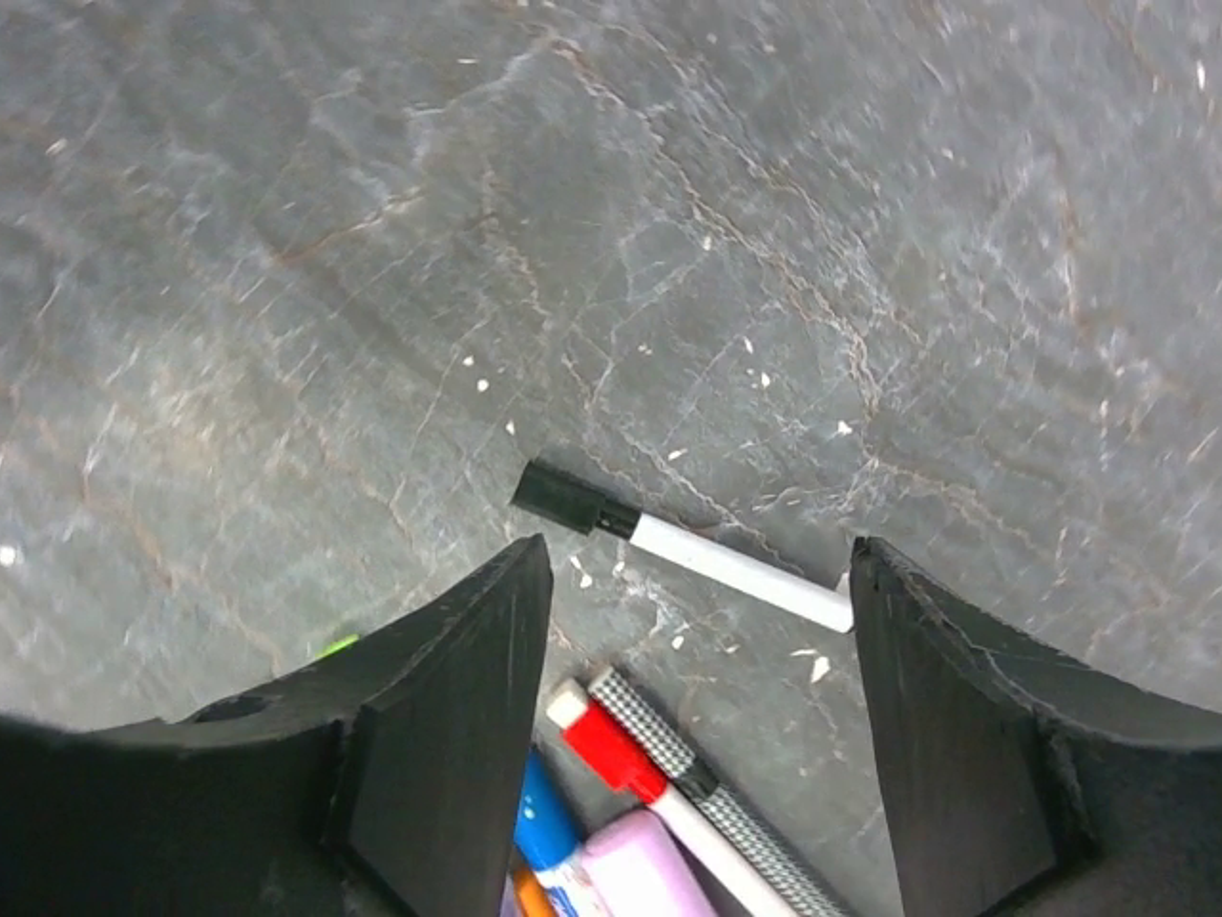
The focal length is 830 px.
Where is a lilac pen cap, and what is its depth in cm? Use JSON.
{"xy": [642, 877], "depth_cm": 22.3}
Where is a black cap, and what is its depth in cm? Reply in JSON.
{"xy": [568, 501], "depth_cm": 21.9}
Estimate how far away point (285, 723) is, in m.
0.068
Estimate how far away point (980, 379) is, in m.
0.237
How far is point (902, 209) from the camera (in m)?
0.231
